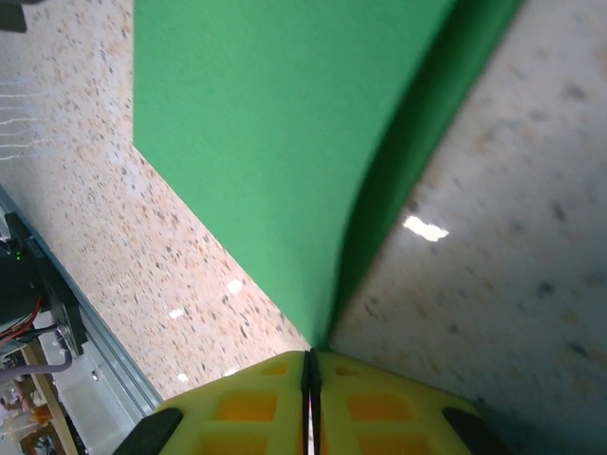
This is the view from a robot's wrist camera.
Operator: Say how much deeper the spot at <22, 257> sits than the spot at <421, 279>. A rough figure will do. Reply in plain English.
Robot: The depth gap between the spot at <421, 279> and the farther spot at <22, 257> is 29 centimeters.
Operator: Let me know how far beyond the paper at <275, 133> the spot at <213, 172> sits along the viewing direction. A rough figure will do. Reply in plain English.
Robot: Along the viewing axis, the spot at <213, 172> lies beyond the paper at <275, 133> by 2 centimeters.
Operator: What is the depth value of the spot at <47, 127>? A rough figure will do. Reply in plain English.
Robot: The spot at <47, 127> appears at a camera distance of 21 centimeters.
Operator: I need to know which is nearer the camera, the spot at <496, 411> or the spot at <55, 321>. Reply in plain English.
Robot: From the camera's viewpoint, the closer of the spot at <496, 411> and the spot at <55, 321> is the spot at <496, 411>.
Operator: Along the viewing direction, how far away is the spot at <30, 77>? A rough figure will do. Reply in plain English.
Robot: Measured from the camera, the spot at <30, 77> is 20 centimeters away.
